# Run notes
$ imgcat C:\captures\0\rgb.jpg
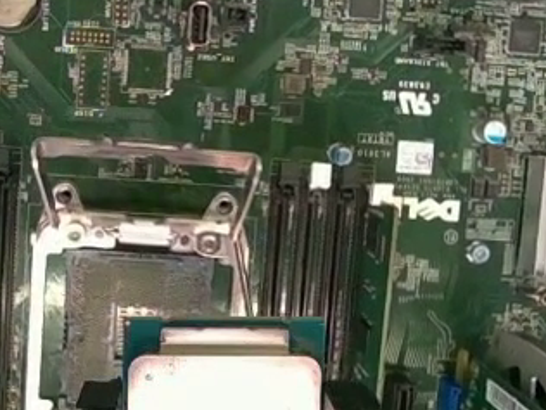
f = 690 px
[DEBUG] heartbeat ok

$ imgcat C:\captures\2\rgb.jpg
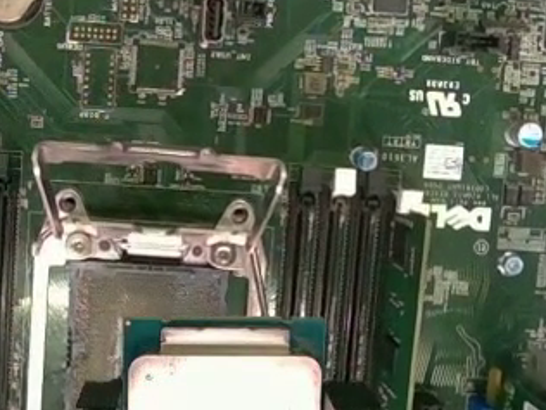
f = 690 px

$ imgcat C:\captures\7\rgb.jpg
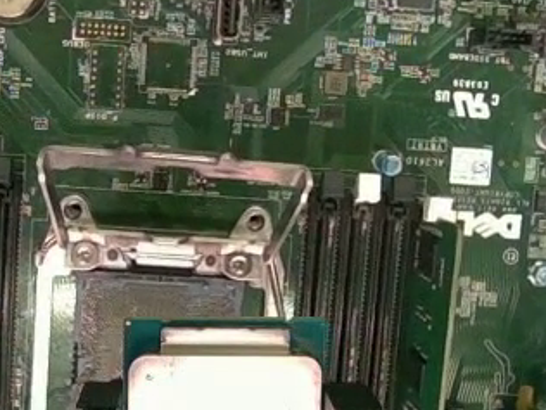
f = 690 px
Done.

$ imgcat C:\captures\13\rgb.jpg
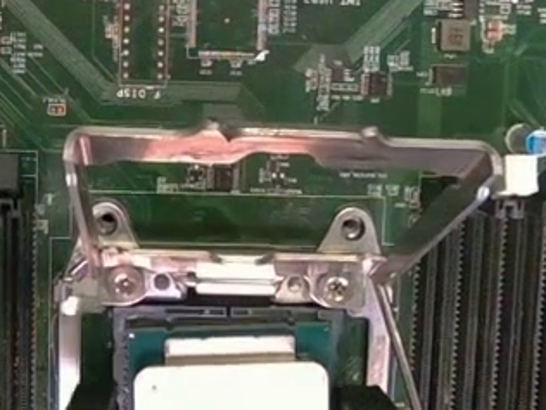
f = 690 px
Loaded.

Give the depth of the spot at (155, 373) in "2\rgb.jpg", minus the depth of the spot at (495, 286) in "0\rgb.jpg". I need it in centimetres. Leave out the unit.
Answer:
-11.8
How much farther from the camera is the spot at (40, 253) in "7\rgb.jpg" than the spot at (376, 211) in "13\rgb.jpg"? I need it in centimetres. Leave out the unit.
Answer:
4.2
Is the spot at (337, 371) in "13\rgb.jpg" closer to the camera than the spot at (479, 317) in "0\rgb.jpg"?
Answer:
yes
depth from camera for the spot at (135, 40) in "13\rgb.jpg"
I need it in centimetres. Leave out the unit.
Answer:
14.7
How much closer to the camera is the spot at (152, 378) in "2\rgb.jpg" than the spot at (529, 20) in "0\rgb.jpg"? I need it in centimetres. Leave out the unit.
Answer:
10.5
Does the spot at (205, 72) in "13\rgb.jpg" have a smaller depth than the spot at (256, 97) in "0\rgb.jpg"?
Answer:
yes
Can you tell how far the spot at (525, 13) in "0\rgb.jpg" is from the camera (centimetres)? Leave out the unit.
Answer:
25.0
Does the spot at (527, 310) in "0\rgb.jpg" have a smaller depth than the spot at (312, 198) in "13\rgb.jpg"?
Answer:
no
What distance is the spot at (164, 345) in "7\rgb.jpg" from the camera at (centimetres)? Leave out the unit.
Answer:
14.8
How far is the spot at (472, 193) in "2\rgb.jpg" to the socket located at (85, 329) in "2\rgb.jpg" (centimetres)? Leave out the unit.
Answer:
13.6
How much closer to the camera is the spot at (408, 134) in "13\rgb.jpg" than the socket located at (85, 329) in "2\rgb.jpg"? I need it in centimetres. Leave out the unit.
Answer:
5.9
